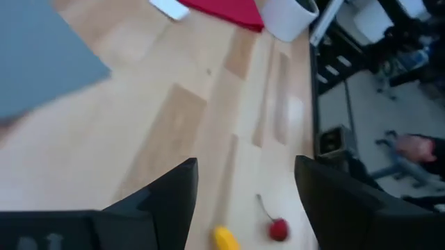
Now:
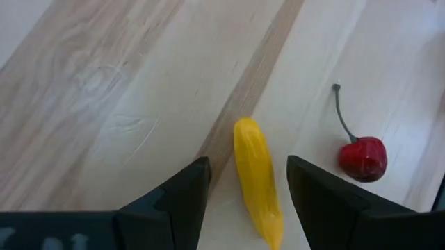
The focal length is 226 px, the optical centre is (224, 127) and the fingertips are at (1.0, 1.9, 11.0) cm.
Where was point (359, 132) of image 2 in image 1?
[274, 215]
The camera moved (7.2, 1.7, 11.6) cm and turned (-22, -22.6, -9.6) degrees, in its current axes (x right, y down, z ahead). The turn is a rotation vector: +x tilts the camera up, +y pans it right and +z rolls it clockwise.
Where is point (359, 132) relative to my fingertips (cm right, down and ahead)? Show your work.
Match in image 1: (274, 215)
Lens distortion: small, but the parallax is too slight for a reliable depth
Depth by eye: about 12.3 cm
Right of the camera = (x - centre x) * depth / focal length = (359 - 224) * 12.3 / 226 = 7.3 cm
Down from the camera = (y - centre y) * depth / focal length = (132 - 127) * 12.3 / 226 = 0.3 cm
Offset = (right, down, depth) - fingertips = (7.3, 0.3, 12.3) - (1.0, 1.9, 11.0) = (6.3, -1.6, 1.3) cm
Between the fingers? no
